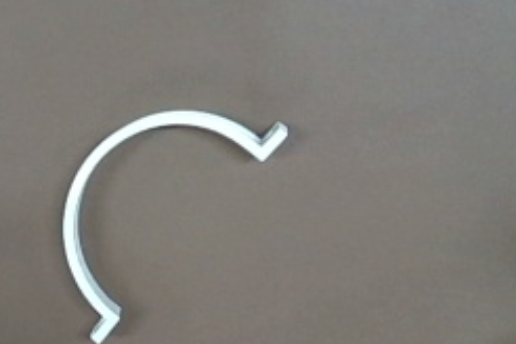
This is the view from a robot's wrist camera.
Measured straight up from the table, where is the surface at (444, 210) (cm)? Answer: 0.0 cm
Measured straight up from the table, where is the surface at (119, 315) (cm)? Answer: 1.5 cm
